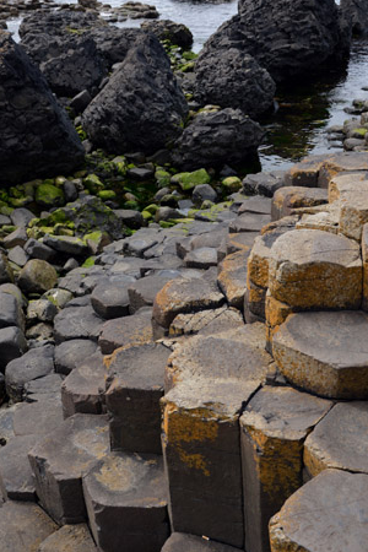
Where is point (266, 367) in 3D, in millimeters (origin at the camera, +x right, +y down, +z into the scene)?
(475, 523, 3798)

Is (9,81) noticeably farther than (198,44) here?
No

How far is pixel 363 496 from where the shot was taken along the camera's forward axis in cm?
293

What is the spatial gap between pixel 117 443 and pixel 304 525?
1701mm

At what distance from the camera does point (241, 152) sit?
1254cm

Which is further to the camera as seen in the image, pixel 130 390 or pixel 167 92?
pixel 167 92

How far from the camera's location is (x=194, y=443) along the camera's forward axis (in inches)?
139

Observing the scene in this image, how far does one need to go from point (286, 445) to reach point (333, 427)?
0.26 metres

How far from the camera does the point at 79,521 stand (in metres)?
4.20

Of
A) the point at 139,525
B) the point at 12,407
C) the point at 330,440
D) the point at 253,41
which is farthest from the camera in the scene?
the point at 253,41

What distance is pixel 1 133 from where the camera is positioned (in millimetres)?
11041

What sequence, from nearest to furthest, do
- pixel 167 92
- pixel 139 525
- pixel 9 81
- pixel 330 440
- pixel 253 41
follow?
pixel 330 440, pixel 139 525, pixel 9 81, pixel 167 92, pixel 253 41

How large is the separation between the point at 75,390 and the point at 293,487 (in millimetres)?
2035

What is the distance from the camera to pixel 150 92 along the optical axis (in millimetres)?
13127

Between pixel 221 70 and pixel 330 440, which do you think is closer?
pixel 330 440

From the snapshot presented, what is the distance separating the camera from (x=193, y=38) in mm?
24448

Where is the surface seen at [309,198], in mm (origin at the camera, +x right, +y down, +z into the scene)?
(1105, -684, 5772)

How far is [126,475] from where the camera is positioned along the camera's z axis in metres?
4.07

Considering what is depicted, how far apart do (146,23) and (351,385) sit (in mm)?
23802

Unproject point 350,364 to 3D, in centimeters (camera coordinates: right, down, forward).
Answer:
(84, 45, 333)

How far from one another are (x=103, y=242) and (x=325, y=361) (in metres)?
6.31

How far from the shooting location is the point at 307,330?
11.8 ft

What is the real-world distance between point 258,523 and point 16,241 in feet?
21.6
